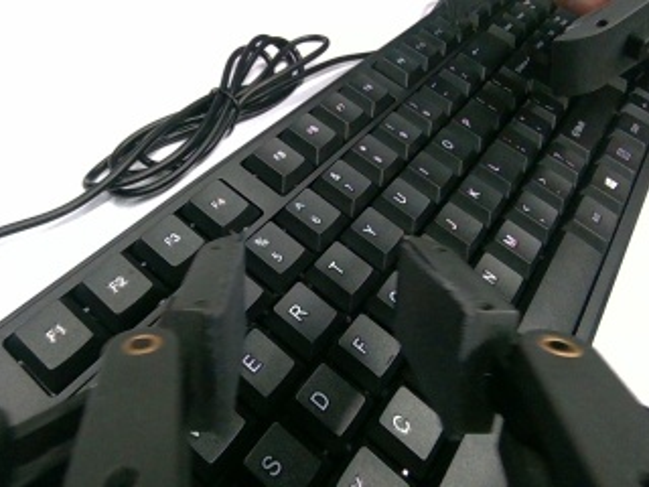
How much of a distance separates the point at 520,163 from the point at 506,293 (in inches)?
2.48

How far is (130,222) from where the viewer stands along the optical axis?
0.479ft

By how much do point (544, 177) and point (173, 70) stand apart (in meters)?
0.164

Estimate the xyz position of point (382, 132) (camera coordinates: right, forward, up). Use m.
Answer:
(0.021, 0.170, 0.042)

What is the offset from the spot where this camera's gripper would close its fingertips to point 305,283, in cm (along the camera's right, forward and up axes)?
(-0.5, 1.3, -0.4)

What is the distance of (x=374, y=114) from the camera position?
178mm

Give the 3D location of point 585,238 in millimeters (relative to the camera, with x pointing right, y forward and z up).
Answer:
(93, 167, 2)

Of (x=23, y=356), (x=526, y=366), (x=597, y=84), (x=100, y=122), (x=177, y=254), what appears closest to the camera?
(x=526, y=366)

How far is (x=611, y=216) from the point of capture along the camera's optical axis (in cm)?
17.6

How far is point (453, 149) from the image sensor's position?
174mm

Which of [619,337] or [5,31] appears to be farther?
[5,31]

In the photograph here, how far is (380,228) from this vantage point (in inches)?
5.63

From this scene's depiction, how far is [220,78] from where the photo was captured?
199 millimetres

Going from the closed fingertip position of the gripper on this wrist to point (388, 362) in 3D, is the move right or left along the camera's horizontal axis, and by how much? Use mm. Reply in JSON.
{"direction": "right", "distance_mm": 18}

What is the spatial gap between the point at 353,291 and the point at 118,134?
11.3cm

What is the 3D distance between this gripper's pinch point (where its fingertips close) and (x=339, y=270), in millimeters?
18

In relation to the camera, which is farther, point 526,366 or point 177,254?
point 177,254

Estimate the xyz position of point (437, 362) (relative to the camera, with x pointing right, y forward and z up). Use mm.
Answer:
(20, 82, -21)

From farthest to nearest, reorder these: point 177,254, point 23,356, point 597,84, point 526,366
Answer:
point 597,84, point 177,254, point 23,356, point 526,366

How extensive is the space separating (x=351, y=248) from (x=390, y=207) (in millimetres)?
21

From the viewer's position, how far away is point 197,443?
9.7cm

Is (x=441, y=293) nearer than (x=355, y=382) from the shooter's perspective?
Yes

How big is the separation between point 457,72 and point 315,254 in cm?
12.2

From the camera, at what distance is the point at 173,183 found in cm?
15.7

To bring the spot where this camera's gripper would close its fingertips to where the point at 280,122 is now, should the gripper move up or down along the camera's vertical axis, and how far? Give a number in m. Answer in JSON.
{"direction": "up", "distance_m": 0.052}

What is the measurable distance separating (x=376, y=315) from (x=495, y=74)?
14.7 cm

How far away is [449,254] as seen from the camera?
9.1cm
